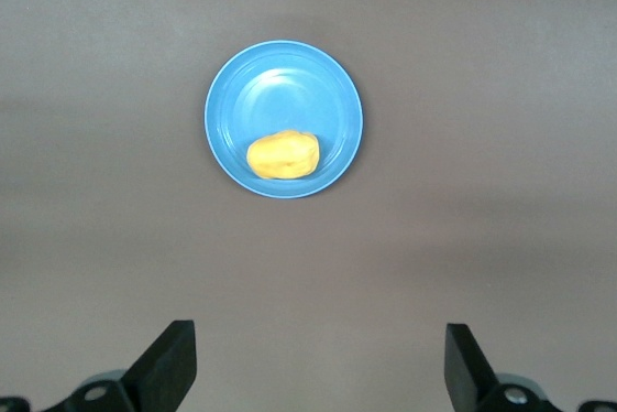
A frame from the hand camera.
Set the gripper width for the plate at [279, 86]: how wide is it? Roughly is fine.
0.20 meters
Depth to the plate at [279, 86], please. Roughly is fine.
0.55 meters
